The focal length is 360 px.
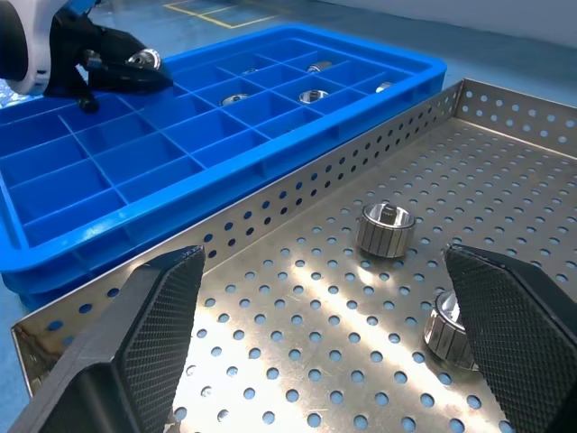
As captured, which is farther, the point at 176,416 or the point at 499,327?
the point at 176,416

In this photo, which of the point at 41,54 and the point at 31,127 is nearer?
the point at 41,54

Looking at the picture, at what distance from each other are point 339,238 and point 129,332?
21.7 cm

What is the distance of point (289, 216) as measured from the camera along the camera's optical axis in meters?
0.28

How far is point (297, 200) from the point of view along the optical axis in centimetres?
27.9

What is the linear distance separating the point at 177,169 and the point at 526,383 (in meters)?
0.26

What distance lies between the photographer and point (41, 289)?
18.6 cm

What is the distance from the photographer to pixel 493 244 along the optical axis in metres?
0.26

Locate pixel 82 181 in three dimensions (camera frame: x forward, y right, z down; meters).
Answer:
(0.286, -0.163, -0.028)

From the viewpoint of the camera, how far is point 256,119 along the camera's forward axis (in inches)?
14.89

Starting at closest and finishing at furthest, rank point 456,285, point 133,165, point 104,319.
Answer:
point 104,319 < point 456,285 < point 133,165

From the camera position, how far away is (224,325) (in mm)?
216

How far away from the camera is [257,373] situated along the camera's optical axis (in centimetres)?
19.4

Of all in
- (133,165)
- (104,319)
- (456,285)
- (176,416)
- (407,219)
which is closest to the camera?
(104,319)

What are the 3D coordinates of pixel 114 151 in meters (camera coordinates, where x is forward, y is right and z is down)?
(0.295, -0.141, -0.054)

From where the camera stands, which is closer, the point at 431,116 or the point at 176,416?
the point at 176,416

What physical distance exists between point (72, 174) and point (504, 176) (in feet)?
1.20

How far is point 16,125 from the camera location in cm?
32.1

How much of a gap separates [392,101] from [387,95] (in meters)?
0.01

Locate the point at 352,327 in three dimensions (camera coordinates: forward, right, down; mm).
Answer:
(213, 41, 66)

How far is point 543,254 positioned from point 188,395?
0.25 metres

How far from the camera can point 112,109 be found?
35.4 cm

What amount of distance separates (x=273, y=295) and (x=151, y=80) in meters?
0.24
